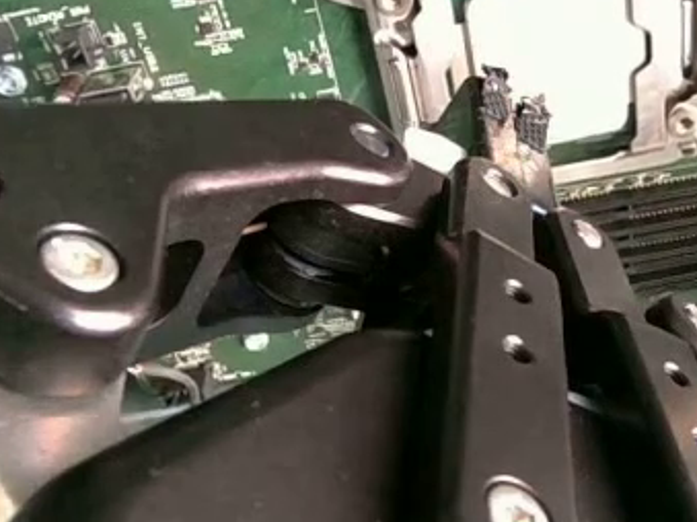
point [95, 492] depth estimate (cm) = 6.3
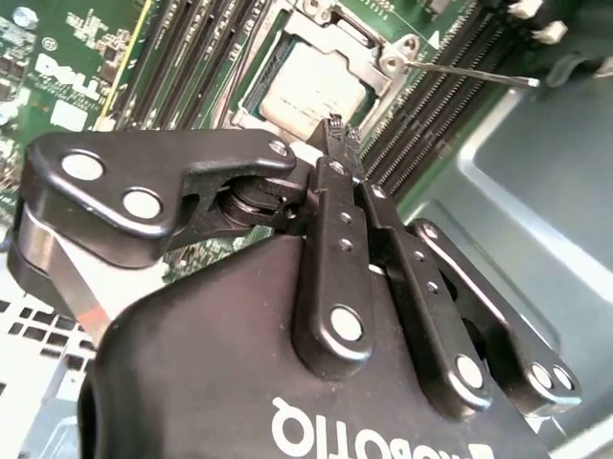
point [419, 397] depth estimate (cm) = 7.2
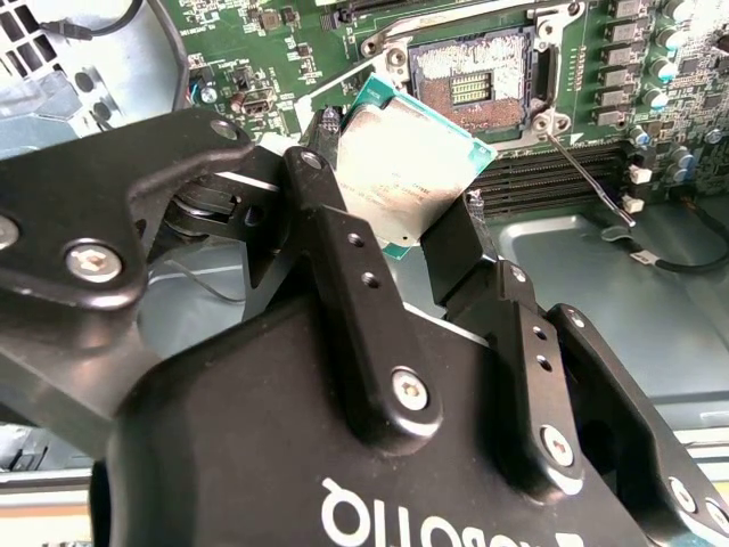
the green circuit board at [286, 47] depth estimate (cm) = 21.7
